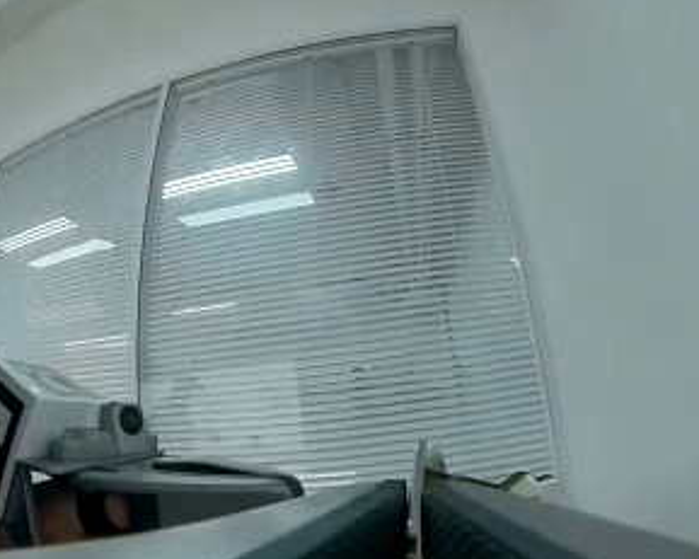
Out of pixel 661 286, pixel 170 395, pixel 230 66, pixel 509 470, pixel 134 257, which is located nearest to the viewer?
pixel 661 286

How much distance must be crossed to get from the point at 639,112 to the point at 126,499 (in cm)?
100.5

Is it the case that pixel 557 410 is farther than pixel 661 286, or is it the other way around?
pixel 557 410

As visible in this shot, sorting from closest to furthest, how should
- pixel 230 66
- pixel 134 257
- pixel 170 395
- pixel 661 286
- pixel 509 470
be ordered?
1. pixel 661 286
2. pixel 509 470
3. pixel 170 395
4. pixel 134 257
5. pixel 230 66

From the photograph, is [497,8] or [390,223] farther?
[497,8]

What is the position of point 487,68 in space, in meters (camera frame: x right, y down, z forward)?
(0.419, -0.684, 1.028)

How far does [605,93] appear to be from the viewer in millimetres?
735

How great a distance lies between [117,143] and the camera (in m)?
1.25

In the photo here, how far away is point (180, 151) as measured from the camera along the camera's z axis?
117.8 cm

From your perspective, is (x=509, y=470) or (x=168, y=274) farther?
(x=168, y=274)

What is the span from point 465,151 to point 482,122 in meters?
0.12

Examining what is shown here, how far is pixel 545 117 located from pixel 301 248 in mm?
814

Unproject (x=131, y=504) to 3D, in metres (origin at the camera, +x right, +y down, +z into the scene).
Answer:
(-0.106, 0.103, 0.147)

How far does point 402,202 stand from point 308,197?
0.27 m

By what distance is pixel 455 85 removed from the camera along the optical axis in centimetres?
104.6

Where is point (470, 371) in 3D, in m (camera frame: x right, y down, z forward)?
(0.289, 0.224, 0.830)

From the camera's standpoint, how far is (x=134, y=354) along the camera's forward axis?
994 millimetres

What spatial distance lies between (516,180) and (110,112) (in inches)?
60.87

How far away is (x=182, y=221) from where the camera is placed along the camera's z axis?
109.7 centimetres

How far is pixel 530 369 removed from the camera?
31.52 inches

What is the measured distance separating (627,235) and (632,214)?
0.06m

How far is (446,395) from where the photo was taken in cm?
82.8

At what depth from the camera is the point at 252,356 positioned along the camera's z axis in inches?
37.23
